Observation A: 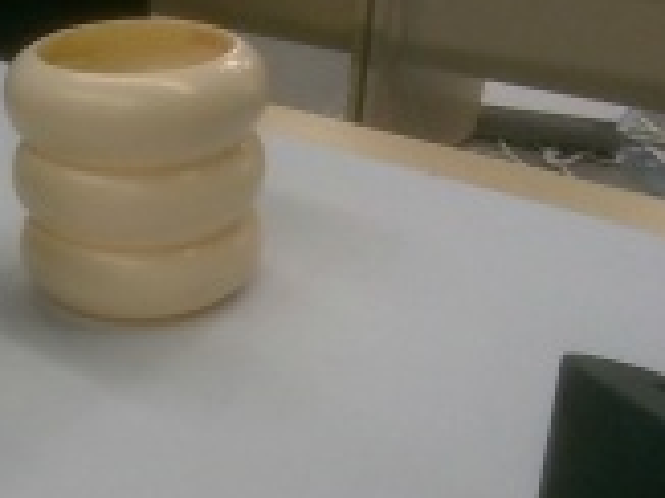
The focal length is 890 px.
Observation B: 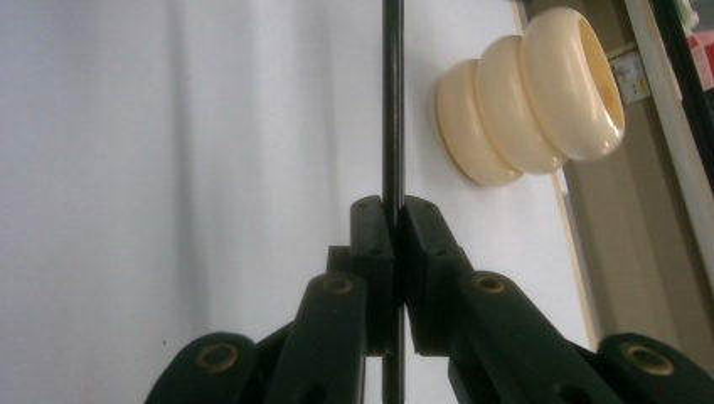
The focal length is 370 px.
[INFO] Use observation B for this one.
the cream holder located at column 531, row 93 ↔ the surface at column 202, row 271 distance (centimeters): 20
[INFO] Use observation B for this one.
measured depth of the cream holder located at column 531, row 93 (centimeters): 22
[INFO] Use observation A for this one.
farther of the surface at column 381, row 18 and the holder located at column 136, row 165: surface at column 381, row 18
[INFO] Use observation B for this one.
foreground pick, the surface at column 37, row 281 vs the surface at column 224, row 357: surface at column 224, row 357
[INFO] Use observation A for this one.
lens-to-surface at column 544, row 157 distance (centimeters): 222
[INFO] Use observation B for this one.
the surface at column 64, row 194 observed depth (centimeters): 11
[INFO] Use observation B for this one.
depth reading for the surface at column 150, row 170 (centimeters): 13
